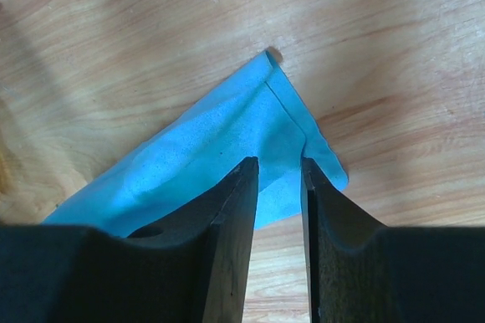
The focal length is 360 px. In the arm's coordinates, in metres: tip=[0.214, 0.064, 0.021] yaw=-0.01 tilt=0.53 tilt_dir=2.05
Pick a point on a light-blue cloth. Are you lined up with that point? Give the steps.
Light-blue cloth: pixel (250, 120)
Where the gripper would land: (282, 161)
Error right in the image ≈ -0.012 m
Error up in the image ≈ 0.019 m
Image right, in the arm's axes = (cos(yaw), sin(yaw)) = (cos(-0.01), sin(-0.01)) = (1.000, -0.010)
Image up, in the arm's axes = (-sin(yaw), cos(yaw)) = (0.010, 1.000)
Move = error right × image right + error up × image up = -0.012 × (1.000, -0.010) + 0.019 × (0.010, 1.000) = (-0.012, 0.019) m
Goal = tip + move = (0.214, 0.064) + (-0.012, 0.019) = (0.202, 0.083) m
Length of the move = √((-0.012)² + 0.019²) = 0.022 m
Lined up (within 0.02 m)? 0.022 ≥ 0.02, so no
